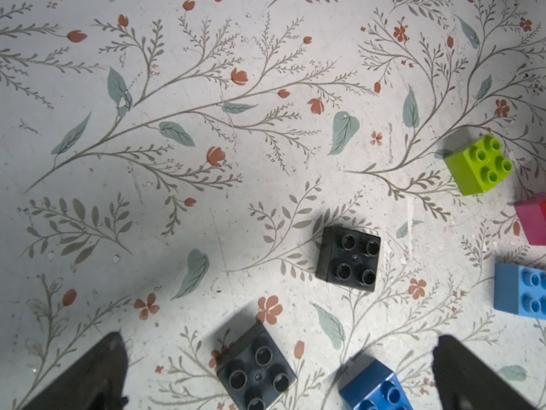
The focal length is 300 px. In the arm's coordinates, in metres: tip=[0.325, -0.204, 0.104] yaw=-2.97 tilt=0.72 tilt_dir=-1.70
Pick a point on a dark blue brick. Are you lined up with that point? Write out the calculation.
Dark blue brick: at (378, 403)
Spot straight below the gripper: (251, 304)
Gap right in the image ≈ 0.071 m
Gap up in the image ≈ -0.051 m
Image right, in the arm's axes = (cos(yaw), sin(yaw)) = (cos(-2.97), sin(-2.97)) = (-0.985, -0.171)
Image up, in the arm's axes = (-sin(yaw), cos(yaw)) = (0.171, -0.985)
Move = gap right × image right + gap up × image up = 0.071 × (-0.985, -0.171) + (-0.051) × (0.171, -0.985) = (-0.079, 0.038) m
New position = tip + move = (0.325, -0.204) + (-0.079, 0.038) = (0.246, -0.166) m
Length of the move = √((-0.079)² + 0.038²) = 0.088 m
Lined up (within 0.02 m)? 0.088 ≥ 0.02, so no
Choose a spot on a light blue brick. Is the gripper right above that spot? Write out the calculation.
Light blue brick: at (543, 292)
Spot straight below the gripper: (251, 304)
Gap right in the image ≈ 0.204 m
Gap up in the image ≈ 0.001 m
Image right, in the arm's axes = (cos(yaw), sin(yaw)) = (cos(-2.97), sin(-2.97)) = (-0.985, -0.171)
Image up, in the arm's axes = (-sin(yaw), cos(yaw)) = (0.171, -0.985)
Move = gap right × image right + gap up × image up = 0.204 × (-0.985, -0.171) + 0.001 × (0.171, -0.985) = (-0.201, -0.036) m
New position = tip + move = (0.325, -0.204) + (-0.201, -0.036) = (0.124, -0.240) m
Length of the move = √((-0.201)² + (-0.036)²) = 0.204 m
Lined up (within 0.02 m)? 0.204 ≥ 0.02, so no
